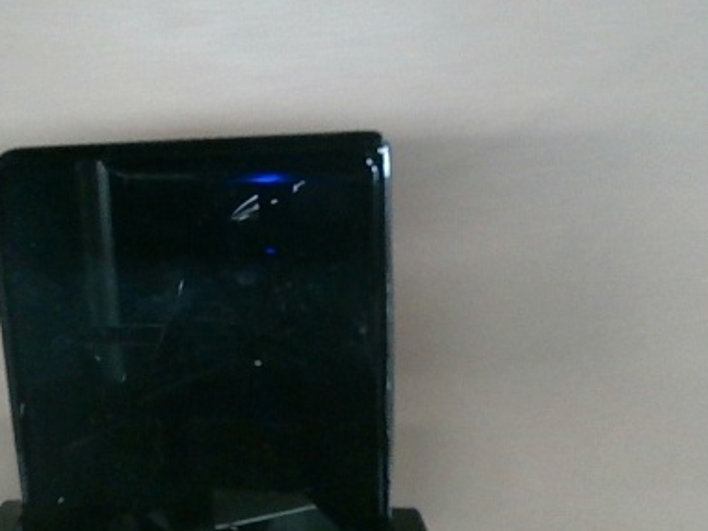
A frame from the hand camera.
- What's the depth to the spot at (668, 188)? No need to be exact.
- 20 cm
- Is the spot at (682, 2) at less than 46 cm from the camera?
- yes
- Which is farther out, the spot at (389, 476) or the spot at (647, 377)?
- the spot at (647, 377)
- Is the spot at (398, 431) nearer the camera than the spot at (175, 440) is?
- no
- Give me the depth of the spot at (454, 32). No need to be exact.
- 18 cm
